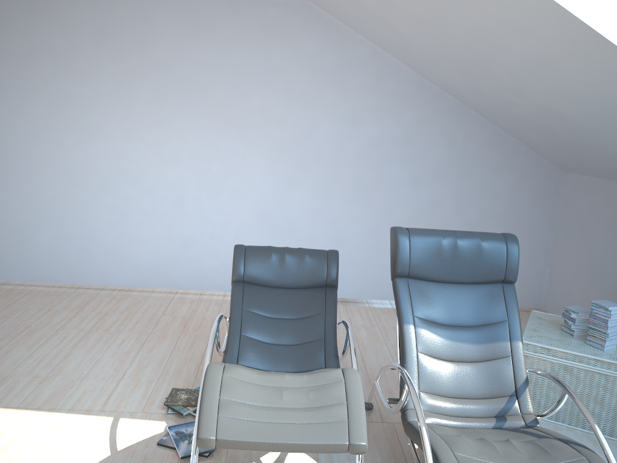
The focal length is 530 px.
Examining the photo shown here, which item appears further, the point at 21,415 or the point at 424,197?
the point at 424,197

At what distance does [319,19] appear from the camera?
5051 millimetres

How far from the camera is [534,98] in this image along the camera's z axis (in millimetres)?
3780

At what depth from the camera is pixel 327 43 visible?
16.7 feet

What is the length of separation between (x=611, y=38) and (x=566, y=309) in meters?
1.97

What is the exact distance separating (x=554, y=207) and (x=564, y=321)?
2087 mm

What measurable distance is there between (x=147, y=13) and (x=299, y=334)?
3455 millimetres

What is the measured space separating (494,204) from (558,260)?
2.83 feet

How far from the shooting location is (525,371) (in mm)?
2852

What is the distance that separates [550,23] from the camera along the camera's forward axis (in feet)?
8.41

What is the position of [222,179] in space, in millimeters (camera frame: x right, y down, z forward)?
(-854, -519, 5317)

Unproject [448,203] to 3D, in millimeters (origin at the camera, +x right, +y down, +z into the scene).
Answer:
(1431, -286, 5456)

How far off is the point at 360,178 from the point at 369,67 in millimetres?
1078

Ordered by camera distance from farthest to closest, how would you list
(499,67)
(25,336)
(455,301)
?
(25,336), (499,67), (455,301)

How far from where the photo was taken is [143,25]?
500 centimetres

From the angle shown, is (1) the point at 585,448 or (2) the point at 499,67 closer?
(1) the point at 585,448

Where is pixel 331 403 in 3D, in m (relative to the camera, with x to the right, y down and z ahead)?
(0.10, 0.70, 2.19)

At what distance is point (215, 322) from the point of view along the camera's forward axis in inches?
120

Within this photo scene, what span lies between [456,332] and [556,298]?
9.93 ft

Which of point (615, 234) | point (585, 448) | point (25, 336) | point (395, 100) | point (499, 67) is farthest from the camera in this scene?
point (395, 100)

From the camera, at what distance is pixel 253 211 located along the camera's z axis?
212 inches

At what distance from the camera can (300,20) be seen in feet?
16.6

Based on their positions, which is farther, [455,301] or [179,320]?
[179,320]
